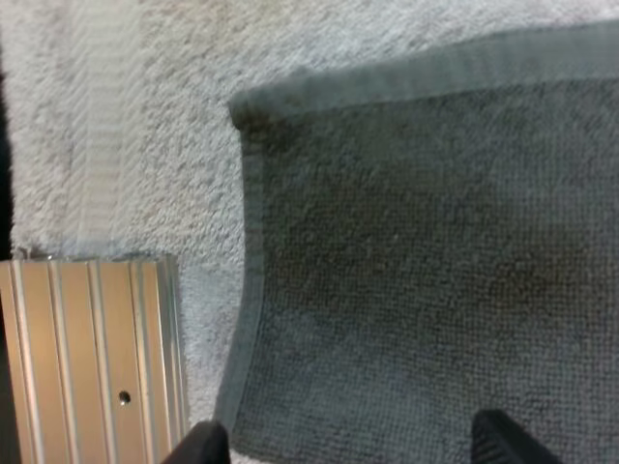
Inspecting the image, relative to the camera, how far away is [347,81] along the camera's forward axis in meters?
0.213

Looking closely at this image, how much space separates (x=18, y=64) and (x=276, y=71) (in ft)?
0.371

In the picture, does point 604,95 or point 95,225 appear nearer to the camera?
point 604,95

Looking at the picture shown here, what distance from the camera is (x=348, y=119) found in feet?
0.691

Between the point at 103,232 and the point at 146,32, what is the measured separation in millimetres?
87

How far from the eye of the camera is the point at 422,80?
0.674 ft

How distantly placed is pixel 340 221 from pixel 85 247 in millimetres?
122

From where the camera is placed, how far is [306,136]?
21.6cm

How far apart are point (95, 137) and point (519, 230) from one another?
6.91 inches

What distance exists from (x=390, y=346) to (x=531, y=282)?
2.12 inches

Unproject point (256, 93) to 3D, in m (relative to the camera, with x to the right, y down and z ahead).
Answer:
(-0.025, -0.057, 0.224)

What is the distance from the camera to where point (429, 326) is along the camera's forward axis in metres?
0.210

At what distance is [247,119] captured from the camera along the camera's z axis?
227mm

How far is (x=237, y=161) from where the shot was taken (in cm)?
23.6

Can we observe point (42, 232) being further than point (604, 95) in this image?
Yes

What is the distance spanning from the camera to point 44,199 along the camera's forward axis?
264mm

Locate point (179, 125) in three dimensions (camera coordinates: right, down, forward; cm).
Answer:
(-5.8, -4.8, 24.1)

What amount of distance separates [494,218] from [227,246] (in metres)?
0.108

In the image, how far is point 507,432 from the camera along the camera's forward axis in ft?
0.316

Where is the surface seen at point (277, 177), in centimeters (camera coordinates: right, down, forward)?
(-1.7, -2.5, 22.3)
